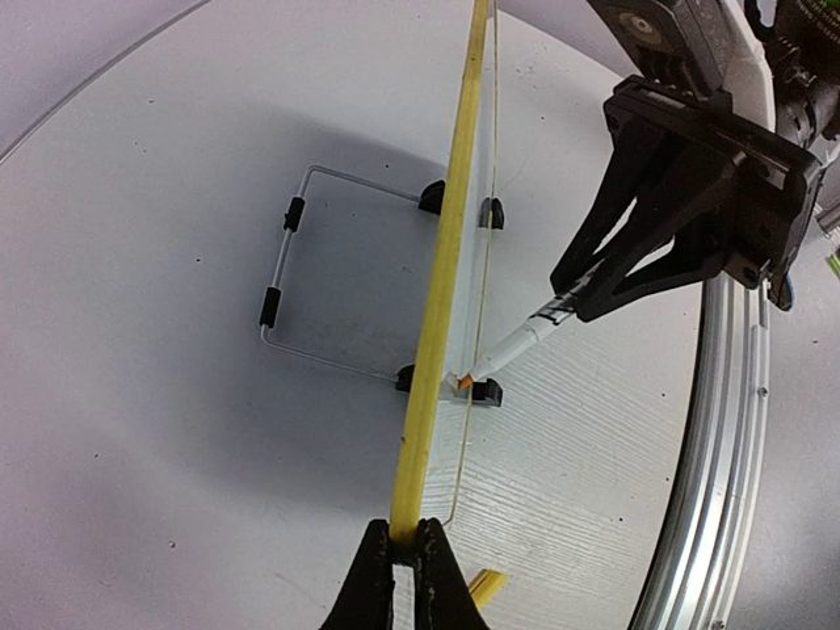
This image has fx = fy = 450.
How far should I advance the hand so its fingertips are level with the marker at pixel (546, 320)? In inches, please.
About 3.3 inches.
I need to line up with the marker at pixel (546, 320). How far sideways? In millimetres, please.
Right: 52 millimetres.
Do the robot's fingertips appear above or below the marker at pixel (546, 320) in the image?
Below.
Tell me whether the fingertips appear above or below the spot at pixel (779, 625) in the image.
Above.
